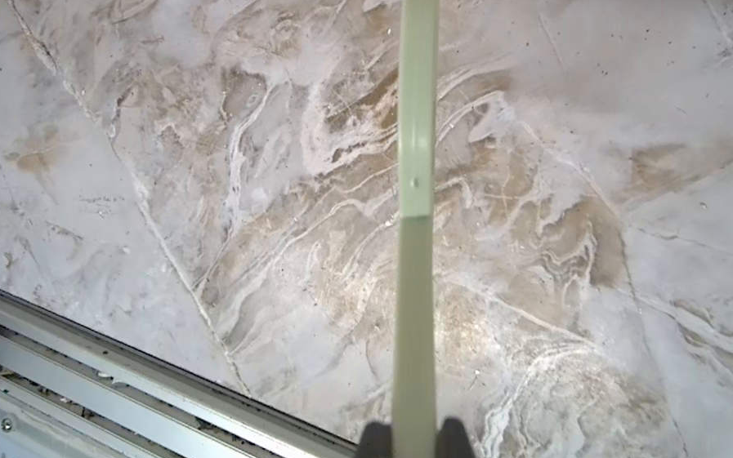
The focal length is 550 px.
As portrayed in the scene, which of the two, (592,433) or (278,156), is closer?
(592,433)

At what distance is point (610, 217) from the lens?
27.4 cm

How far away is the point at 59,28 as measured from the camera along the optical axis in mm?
397

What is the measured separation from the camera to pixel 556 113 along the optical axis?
10.80 inches

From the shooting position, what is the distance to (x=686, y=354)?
273mm

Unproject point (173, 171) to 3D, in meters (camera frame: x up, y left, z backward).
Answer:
(0.038, 0.127, -0.378)

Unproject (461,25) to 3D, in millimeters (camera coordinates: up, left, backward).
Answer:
(104, -52, -285)

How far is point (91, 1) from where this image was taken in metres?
0.38

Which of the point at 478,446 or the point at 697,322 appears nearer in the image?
the point at 697,322

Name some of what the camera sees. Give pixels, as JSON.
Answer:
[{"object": "thin green brush", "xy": [418, 93]}]

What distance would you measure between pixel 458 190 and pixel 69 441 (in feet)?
1.14

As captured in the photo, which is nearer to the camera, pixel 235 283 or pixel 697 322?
pixel 697 322

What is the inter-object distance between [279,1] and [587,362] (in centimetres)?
26.0

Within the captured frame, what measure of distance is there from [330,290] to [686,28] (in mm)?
237

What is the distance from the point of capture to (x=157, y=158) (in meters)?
0.38

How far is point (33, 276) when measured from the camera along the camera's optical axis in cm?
44.6

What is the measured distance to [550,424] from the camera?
0.31 m

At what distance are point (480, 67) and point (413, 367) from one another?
0.22 metres
